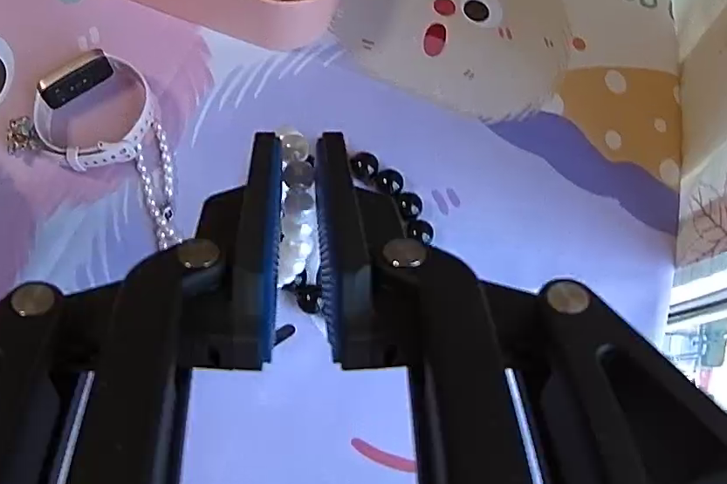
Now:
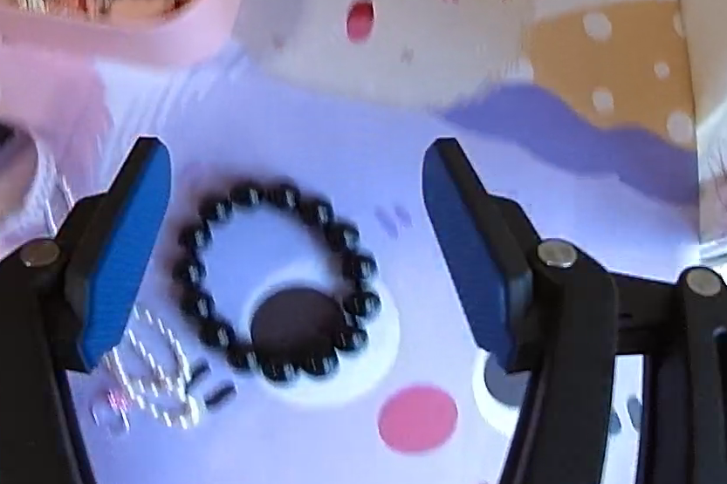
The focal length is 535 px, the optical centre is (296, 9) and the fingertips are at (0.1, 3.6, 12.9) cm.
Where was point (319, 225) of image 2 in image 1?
[391, 193]
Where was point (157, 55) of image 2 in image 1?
[260, 34]
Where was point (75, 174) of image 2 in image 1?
[171, 120]
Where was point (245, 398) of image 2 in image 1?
[304, 338]
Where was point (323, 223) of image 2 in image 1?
[394, 191]
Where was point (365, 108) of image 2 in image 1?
[433, 108]
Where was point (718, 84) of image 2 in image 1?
[705, 140]
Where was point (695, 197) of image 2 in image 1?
[675, 229]
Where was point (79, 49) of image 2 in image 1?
[184, 14]
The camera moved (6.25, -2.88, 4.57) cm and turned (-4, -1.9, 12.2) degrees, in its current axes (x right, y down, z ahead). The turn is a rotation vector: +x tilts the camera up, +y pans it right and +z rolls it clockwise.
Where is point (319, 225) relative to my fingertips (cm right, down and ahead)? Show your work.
In image 1: (391, 193)
Lens distortion: small
Corrected for the turn = (391, 193) rotated by (4, 1.9, -12.2) degrees = (440, 128)
Shift in x = 440 − 319 = 121 px
Pixels from centre = 440 − 296 = 144 px
Depth = (focal length × move right − pixels from centre × move ahead) / shift = (535 × 6.25 − 144 × 4.57) / 121 = (3343.75 − 658.08) / 121 = 2685.67 / 121 = 22.2 cm
Right of the camera ≈ 1.0 cm
Down from the camera ≈ 9.5 cm
Offset = (right, down, depth) − fingertips = (1.0, 9.5, 22.2) − (0.1, 3.6, 12.9) = (0.9, 5.9, 9.3) cm
If I closed now, would that point be between the fingertips? no
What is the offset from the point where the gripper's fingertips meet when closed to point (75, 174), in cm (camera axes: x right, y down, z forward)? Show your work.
In image 1: (171, 120)
Lens distortion: too large to triangulate
Depth ≈ 24.0 cm
Right of the camera ≈ -10.9 cm
Down from the camera ≈ 8.2 cm
Offset = (right, down, depth) − fingertips = (-10.9, 8.2, 24.0) − (0.1, 3.6, 12.9) = (-11.0, 4.6, 11.1) cm
If I closed now, would that point be between the fingertips? no
